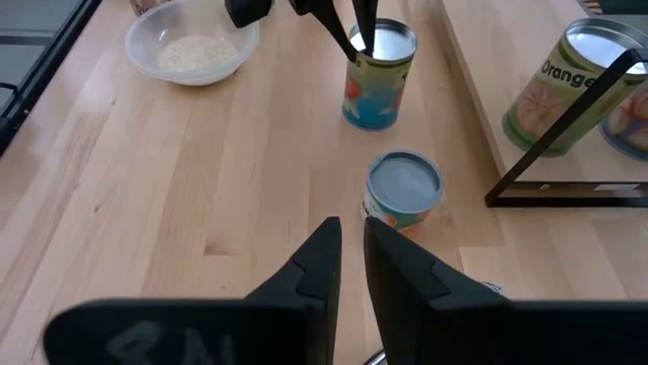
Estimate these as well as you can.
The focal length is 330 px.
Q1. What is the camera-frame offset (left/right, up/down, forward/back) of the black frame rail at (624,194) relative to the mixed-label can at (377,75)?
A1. 25.3 centimeters to the right, 11.6 centimeters down and 1.0 centimeters forward.

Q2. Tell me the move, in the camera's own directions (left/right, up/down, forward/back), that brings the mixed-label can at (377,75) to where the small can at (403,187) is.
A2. 1.6 centimeters to the right, 10.8 centimeters down and 3.7 centimeters back.

